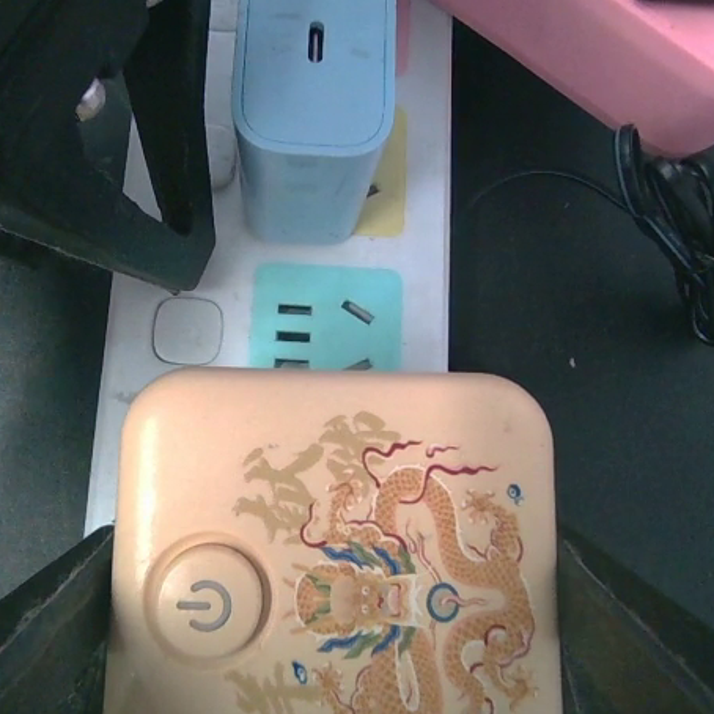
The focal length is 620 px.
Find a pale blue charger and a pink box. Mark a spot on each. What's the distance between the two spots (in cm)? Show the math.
Pale blue charger: pixel (313, 80), depth ≈ 10.5 cm
Pink box: pixel (681, 71), depth ≈ 12.0 cm
Gap in the image plane ≈ 7.3 cm
Depth gap = 12.0 − 10.5 = 1.5 cm
Total distance = √(gap in the image plane² + depth gap²) = √(7.3² + 1.5²) = 7.5 cm
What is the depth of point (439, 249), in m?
0.145
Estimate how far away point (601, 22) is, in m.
0.121
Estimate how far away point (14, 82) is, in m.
0.068
